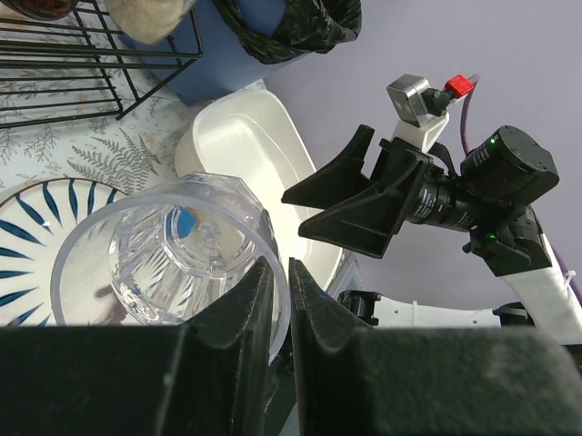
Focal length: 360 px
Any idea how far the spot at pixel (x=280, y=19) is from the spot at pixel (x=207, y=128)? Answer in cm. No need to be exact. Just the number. 24
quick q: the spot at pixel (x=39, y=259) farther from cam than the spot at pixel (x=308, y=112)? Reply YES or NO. NO
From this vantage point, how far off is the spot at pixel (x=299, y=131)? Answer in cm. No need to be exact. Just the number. 85
